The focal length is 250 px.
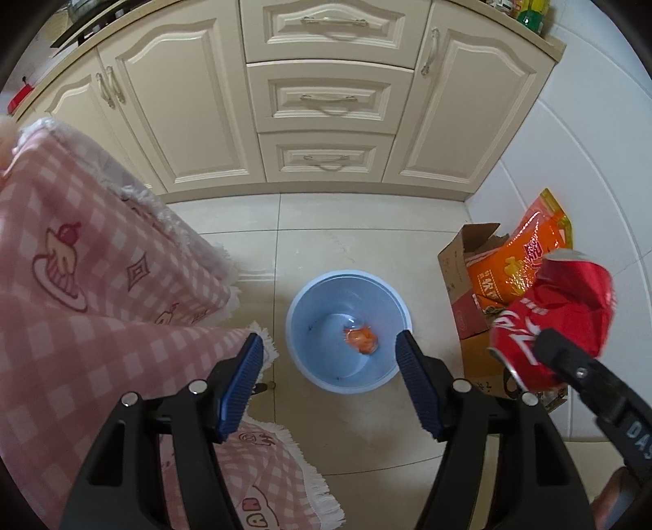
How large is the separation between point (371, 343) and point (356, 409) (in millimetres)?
203

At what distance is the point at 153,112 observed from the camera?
1.544 feet

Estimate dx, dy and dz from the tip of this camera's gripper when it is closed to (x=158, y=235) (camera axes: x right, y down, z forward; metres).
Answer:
(-0.151, -0.068, 0.054)

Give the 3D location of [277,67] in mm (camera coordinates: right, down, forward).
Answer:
(-118, -482, 433)

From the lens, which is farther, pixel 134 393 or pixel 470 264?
pixel 470 264

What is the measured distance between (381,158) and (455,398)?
0.799 m

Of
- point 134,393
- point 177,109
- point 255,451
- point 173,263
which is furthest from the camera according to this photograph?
point 177,109

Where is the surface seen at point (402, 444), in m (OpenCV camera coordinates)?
(0.221, 0.512, 0.594)

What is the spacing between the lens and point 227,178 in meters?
0.783

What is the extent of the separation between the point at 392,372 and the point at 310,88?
0.668 metres

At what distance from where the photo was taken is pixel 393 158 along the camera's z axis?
74.0cm

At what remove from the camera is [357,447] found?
59.0cm

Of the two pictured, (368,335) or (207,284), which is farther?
(368,335)

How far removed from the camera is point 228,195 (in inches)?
34.66

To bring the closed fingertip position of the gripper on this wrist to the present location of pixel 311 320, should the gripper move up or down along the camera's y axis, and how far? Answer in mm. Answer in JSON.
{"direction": "down", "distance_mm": 91}

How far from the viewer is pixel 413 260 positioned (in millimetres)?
835

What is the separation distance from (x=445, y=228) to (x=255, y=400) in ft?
2.947

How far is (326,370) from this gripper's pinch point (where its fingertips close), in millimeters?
565

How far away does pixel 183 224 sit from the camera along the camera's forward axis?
0.231 m

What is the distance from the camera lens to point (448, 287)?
2.512 ft

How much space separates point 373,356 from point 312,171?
1.996ft

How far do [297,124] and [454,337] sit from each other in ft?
2.669

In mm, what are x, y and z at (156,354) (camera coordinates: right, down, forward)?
(-95, 45, 109)

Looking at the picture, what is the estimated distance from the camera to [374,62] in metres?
0.429

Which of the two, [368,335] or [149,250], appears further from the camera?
[368,335]

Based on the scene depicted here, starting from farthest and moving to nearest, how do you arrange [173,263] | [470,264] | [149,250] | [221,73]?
[470,264]
[221,73]
[173,263]
[149,250]

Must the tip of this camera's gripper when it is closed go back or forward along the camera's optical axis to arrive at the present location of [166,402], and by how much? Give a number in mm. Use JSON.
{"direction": "back", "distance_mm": 65}
